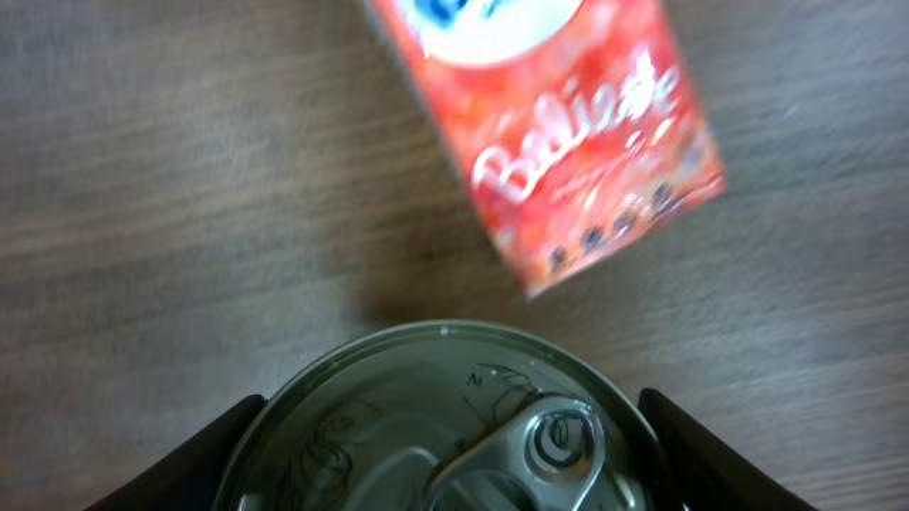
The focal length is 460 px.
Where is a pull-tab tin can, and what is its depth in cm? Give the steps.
Location: (449, 416)
Edge pixels: (260, 415), (639, 415)
Size in pixels = 639 - 260 = 379 px
True size ≈ 6.4 cm
Distance from the camera = focal length × true size / size in pixels = 460 × 6.4 / 379 = 7.8 cm
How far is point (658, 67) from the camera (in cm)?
8.7
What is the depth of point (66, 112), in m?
0.107
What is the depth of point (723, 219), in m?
0.131
